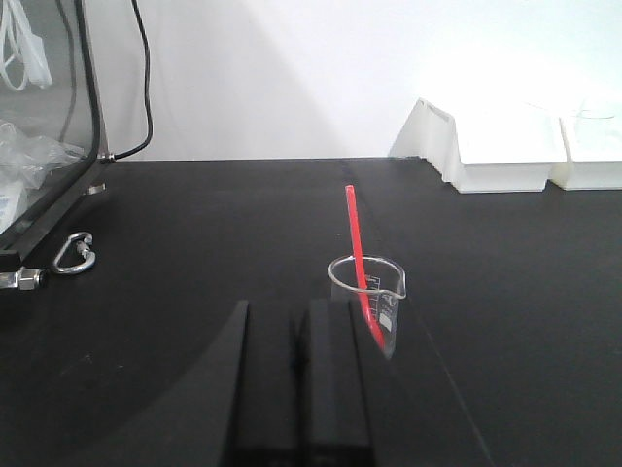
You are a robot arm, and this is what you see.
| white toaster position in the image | Not in this picture |
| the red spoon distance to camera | 0.409 m |
